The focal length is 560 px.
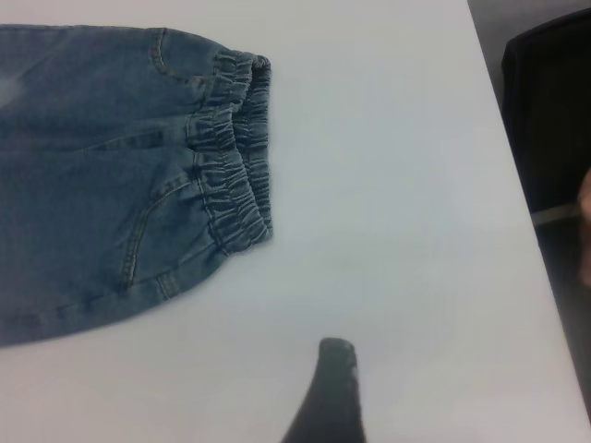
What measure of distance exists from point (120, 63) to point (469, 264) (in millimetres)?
419

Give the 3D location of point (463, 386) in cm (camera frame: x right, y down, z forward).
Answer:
(12.7, 11.8, 41.5)

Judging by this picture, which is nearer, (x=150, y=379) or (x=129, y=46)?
(x=150, y=379)

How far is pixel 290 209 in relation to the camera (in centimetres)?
50.3

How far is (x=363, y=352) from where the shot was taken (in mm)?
433

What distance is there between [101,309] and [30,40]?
366mm

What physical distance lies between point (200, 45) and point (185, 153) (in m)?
0.150

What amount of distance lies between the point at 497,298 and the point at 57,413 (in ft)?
1.147

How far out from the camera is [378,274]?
46.6 cm

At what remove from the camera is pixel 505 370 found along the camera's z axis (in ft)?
1.374

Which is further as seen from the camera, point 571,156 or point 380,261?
point 571,156

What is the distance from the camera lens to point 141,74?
23.74 inches

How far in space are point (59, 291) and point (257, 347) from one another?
6.99 inches

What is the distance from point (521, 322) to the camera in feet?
1.432

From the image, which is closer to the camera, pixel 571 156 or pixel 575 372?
pixel 575 372

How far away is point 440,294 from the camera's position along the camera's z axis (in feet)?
1.485

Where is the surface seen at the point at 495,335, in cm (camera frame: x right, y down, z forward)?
(15.7, 8.4, 43.3)

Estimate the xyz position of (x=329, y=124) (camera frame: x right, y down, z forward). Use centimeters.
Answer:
(3.8, -10.0, 54.9)

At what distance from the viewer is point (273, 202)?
1.669 ft

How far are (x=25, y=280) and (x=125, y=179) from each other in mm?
124

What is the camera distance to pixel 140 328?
0.456 m
